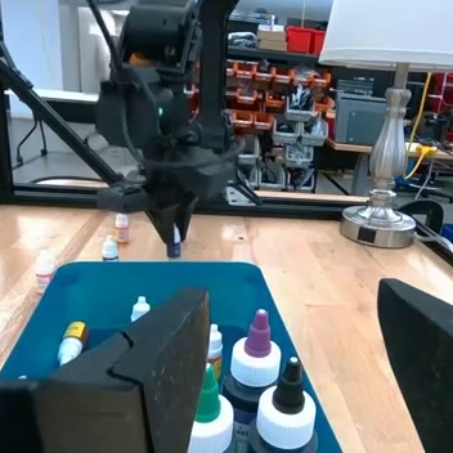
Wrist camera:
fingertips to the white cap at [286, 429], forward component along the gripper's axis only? About 0.048m.
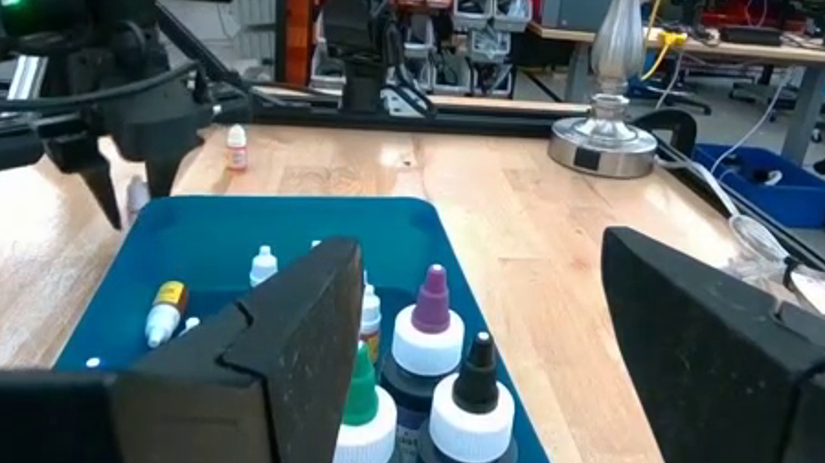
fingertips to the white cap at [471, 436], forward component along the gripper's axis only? About 0.048m.
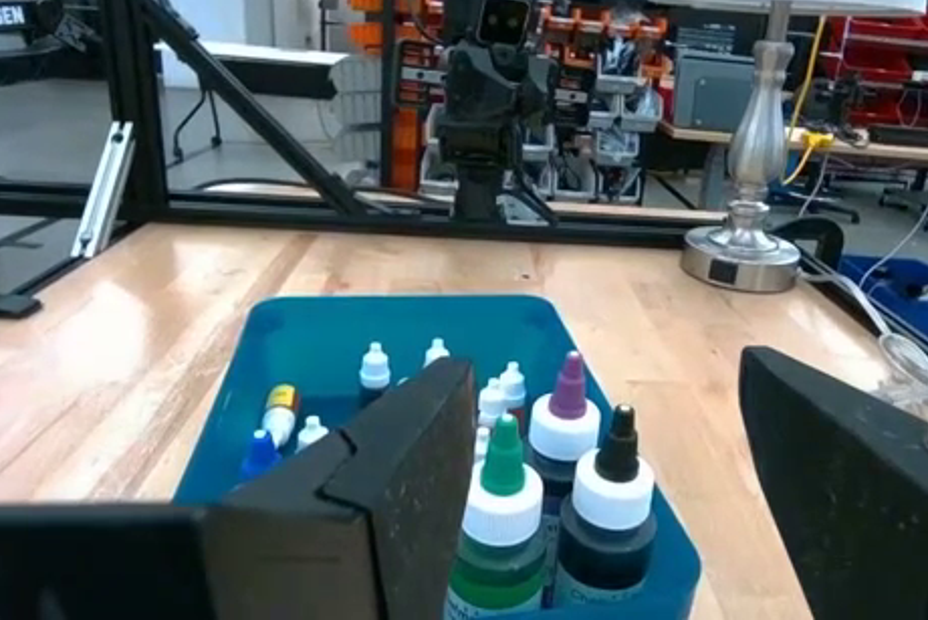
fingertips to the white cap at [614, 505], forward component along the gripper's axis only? About 0.076m.
